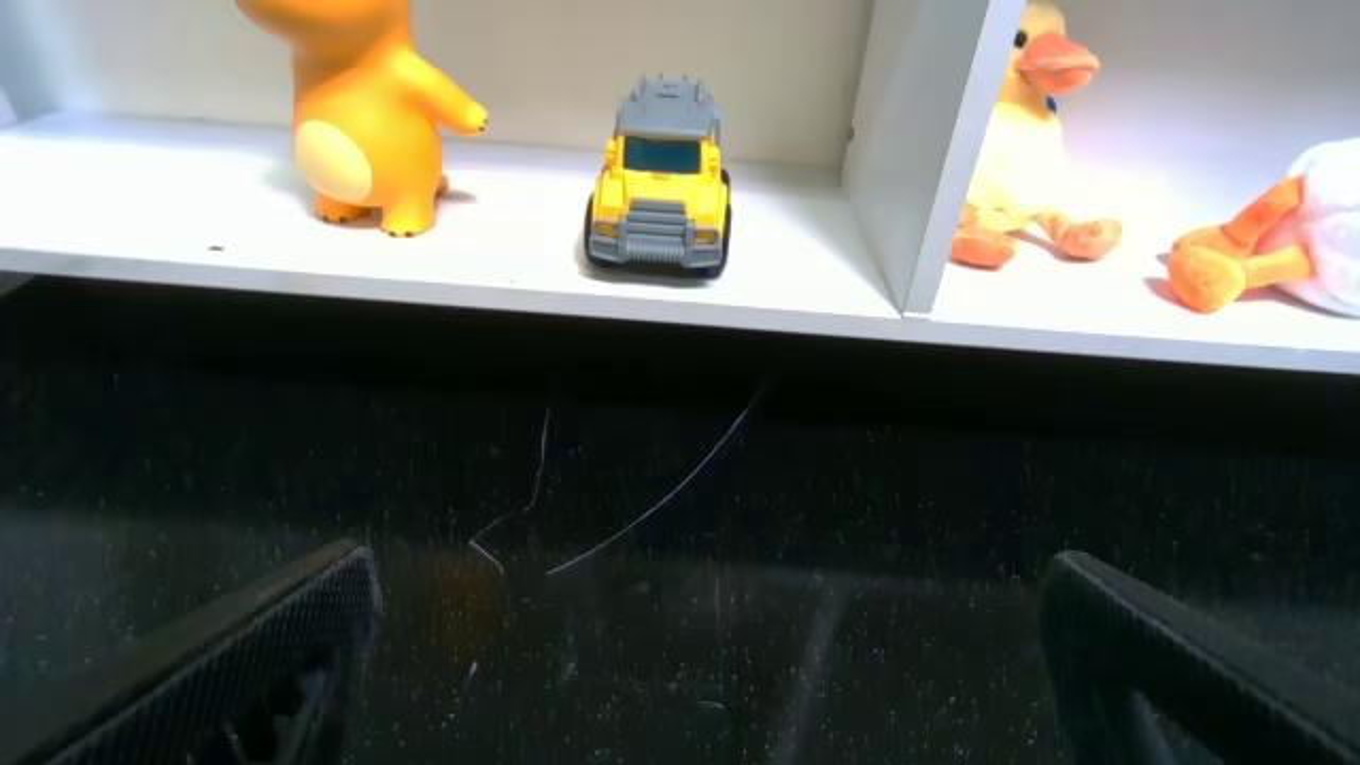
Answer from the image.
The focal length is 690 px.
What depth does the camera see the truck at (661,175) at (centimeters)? 28.4 centimeters
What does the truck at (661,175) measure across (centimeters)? 5.2 centimeters
